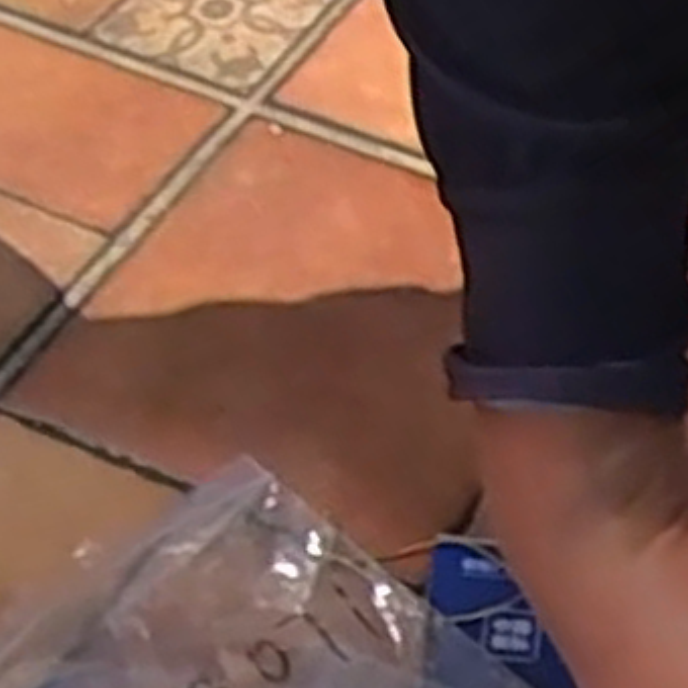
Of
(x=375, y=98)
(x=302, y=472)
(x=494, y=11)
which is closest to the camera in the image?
(x=494, y=11)

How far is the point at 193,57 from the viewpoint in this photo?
2.340ft

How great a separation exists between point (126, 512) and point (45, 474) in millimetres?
37

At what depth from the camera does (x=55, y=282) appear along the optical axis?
62.4 cm

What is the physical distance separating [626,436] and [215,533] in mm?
234

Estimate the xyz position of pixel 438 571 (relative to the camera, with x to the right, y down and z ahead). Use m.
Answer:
(0.034, 0.083, 0.517)

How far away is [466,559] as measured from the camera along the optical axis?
516mm

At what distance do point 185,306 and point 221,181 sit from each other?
0.071 meters

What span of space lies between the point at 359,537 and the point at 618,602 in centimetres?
21.6

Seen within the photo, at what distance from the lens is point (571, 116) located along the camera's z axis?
0.312 metres

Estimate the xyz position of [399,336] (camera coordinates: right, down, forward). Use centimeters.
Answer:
(2.3, -0.3, 59.1)

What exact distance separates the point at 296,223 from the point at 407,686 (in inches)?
9.14

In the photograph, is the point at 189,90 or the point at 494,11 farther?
the point at 189,90

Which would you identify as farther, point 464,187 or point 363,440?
point 363,440

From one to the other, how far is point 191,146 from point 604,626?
40.2cm

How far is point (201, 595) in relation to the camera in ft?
1.686

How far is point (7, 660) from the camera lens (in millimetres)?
477

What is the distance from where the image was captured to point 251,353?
0.592 m

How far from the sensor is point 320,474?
543 millimetres

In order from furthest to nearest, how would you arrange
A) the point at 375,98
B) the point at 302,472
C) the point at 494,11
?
the point at 375,98 > the point at 302,472 > the point at 494,11

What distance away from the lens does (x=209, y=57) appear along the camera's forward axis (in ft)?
2.338

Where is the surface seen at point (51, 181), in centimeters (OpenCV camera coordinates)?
(-12.6, -7.0, 65.7)

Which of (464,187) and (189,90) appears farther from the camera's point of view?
(189,90)
